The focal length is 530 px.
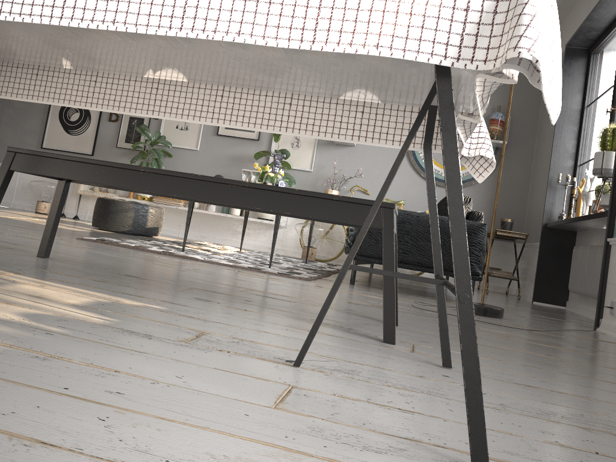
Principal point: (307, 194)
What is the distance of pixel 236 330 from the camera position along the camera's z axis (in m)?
1.54

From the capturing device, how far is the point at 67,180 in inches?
96.4

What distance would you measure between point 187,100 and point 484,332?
162 cm

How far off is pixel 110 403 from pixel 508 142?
6.18 m

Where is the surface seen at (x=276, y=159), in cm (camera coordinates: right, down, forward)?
(-25, -27, 413)

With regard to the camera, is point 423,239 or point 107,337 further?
point 423,239

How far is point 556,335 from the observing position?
2.73m

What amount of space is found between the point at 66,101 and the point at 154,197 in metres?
5.36

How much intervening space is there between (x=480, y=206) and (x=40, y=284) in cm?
539

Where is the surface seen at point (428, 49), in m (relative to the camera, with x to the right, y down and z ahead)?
(0.19, -0.23, 0.83)

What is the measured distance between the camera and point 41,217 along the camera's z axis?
20.2ft

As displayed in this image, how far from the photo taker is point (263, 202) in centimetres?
189

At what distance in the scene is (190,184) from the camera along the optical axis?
1.95m

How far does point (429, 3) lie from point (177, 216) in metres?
6.45

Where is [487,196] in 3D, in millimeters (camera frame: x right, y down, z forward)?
(2122, 21, 6289)

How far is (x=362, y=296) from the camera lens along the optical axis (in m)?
3.08

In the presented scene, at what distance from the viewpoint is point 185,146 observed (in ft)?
23.1

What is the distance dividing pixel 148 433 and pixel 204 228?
6.26 m

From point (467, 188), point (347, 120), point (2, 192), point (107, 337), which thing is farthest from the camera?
point (467, 188)

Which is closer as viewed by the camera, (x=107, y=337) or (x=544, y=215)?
(x=107, y=337)

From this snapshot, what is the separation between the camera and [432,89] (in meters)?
1.23

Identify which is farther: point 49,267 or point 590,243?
point 590,243

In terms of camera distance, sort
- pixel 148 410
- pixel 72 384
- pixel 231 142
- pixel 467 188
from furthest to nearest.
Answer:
pixel 231 142 > pixel 467 188 > pixel 72 384 > pixel 148 410
